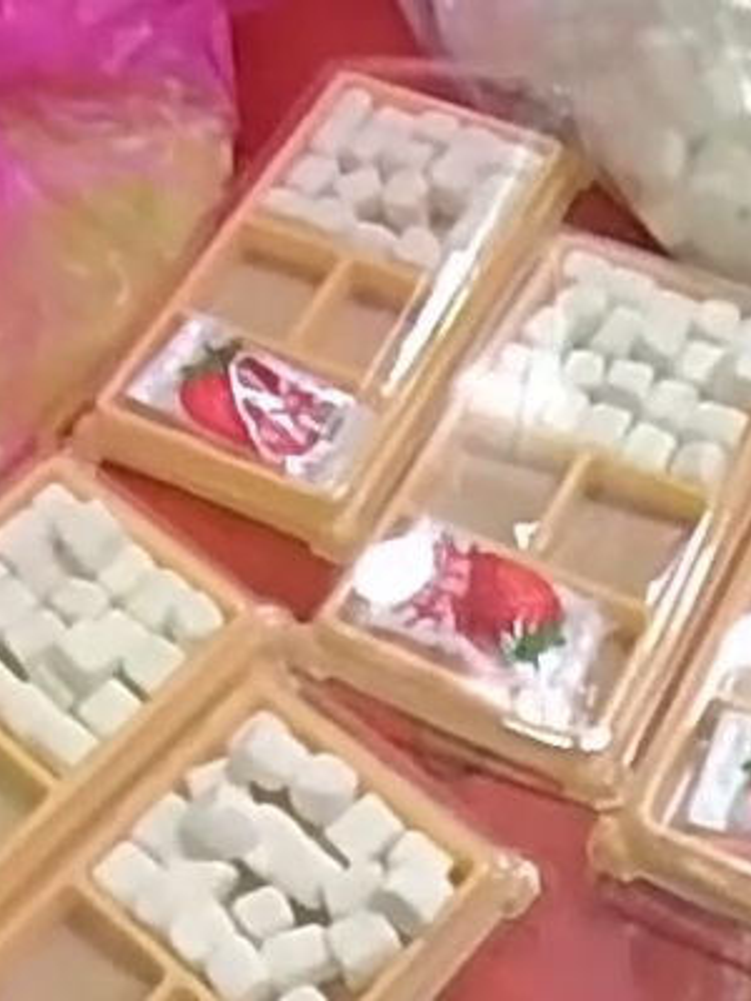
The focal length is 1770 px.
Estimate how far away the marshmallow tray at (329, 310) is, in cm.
45.7
